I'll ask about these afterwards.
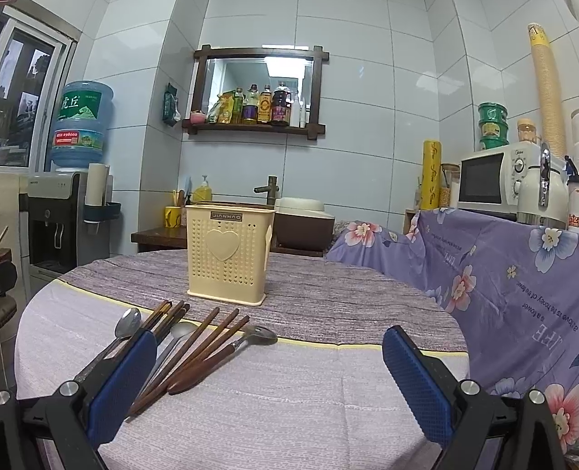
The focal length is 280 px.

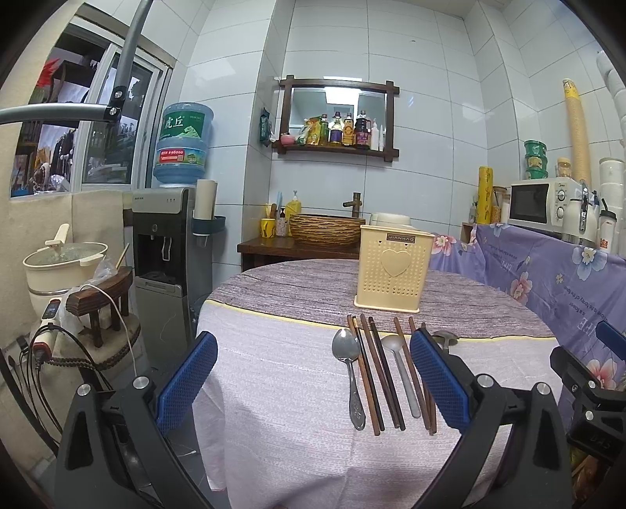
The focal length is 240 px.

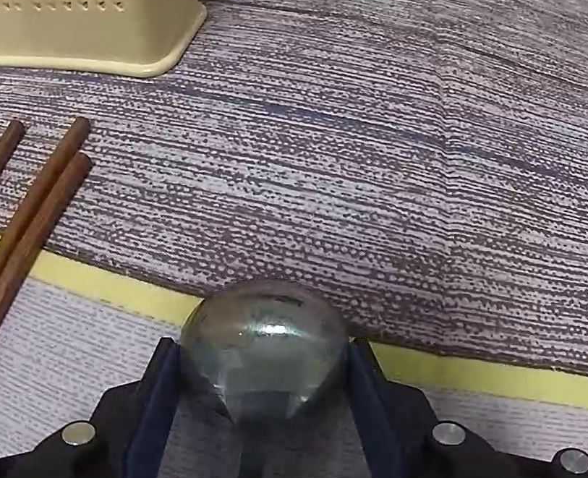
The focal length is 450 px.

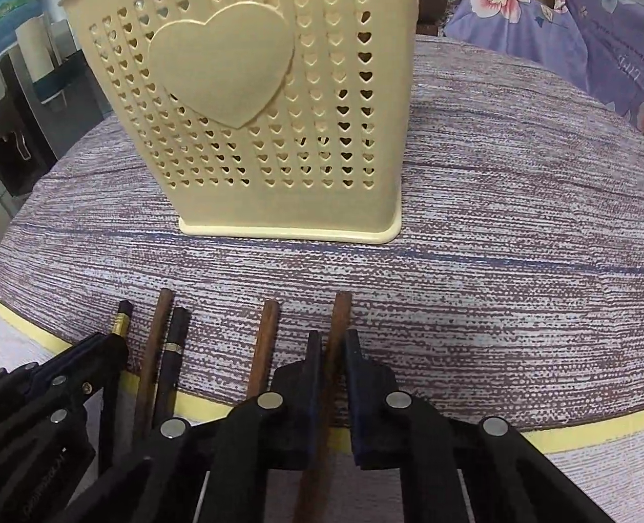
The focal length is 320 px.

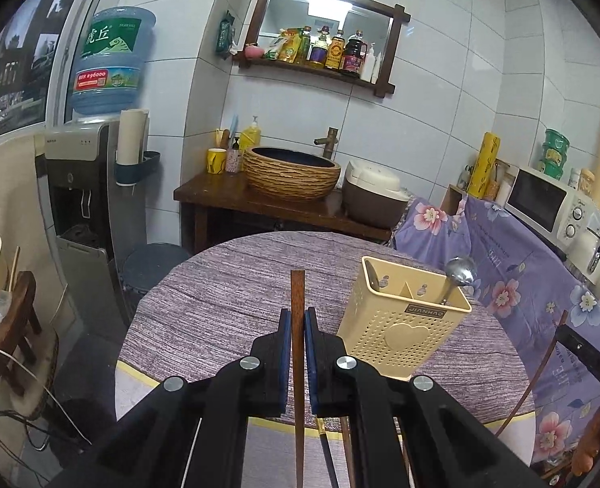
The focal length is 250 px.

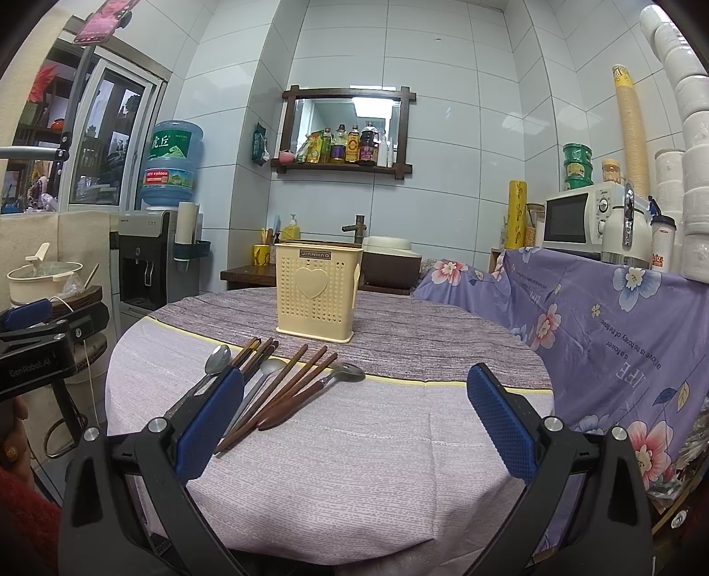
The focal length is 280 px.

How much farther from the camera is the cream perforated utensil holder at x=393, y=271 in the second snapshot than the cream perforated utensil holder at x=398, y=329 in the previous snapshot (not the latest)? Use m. 0.173 m
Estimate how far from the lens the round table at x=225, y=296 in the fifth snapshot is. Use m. 0.390 m
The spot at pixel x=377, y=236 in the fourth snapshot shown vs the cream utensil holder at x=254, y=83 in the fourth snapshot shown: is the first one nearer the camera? Nope
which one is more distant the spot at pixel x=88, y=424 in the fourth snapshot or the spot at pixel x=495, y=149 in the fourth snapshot The spot at pixel x=495, y=149 in the fourth snapshot
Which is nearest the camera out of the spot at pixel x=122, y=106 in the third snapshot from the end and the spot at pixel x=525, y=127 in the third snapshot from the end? The spot at pixel x=122, y=106 in the third snapshot from the end
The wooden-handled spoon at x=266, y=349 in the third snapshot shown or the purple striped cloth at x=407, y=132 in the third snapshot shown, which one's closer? The wooden-handled spoon
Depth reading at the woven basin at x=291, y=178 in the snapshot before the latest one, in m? 0.786 m
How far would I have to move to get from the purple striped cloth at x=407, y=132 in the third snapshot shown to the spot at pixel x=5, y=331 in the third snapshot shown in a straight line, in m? 0.166 m
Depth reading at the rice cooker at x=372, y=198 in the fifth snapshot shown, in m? 0.757 m
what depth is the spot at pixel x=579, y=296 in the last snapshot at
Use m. 0.596 m
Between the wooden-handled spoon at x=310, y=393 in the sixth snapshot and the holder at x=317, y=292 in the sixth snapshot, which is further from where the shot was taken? The holder
